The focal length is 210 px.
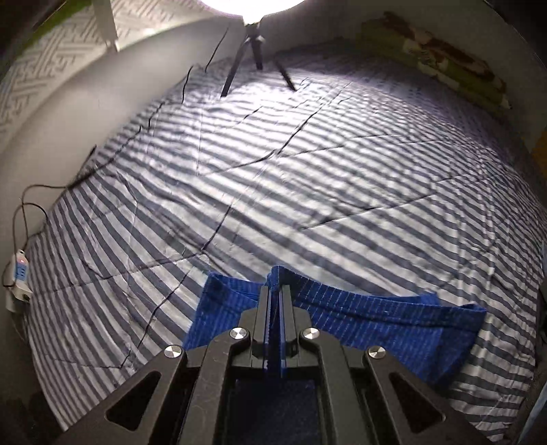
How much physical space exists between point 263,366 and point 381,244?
178 millimetres

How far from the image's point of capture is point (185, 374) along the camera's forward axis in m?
0.059

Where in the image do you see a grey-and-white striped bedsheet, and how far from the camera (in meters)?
(308,171), 0.250 meters

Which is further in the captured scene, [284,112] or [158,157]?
[284,112]

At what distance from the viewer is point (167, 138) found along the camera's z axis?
1.034 feet

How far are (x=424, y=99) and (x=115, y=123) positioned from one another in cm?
87.4

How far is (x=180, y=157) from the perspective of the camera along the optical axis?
282 millimetres

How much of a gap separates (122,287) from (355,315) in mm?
237

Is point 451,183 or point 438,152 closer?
point 451,183

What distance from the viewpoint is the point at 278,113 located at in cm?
32.5

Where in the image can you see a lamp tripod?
(253,45)

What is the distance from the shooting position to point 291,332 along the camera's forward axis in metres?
0.079

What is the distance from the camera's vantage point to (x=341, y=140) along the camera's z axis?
11.07 inches

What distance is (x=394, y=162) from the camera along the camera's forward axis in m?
0.257

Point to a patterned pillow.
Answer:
[431,55]

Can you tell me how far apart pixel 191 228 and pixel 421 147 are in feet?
1.252

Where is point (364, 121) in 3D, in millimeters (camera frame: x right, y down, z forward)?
(162, -204, 312)

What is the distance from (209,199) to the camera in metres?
0.236

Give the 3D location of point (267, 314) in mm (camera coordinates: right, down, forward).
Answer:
(-3, 37, 94)

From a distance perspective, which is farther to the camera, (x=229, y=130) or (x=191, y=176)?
(x=229, y=130)

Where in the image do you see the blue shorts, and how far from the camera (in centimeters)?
[393,325], 13.7 centimeters
